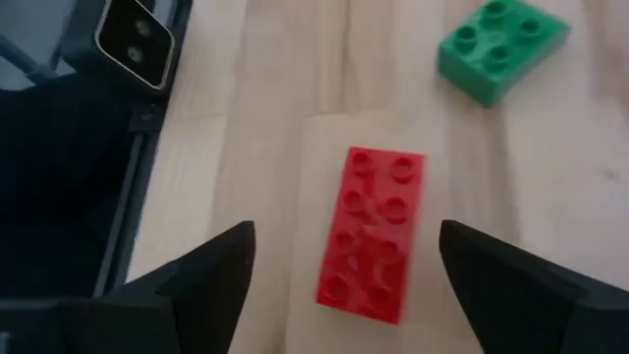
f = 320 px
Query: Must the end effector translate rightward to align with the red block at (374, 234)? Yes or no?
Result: Yes
